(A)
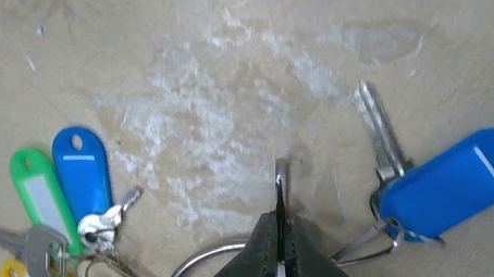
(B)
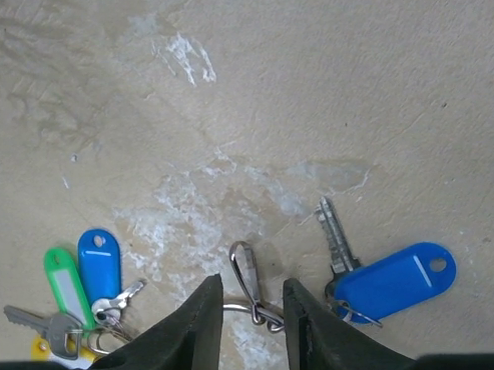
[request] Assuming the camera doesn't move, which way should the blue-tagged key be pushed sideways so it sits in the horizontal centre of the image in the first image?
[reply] Right.
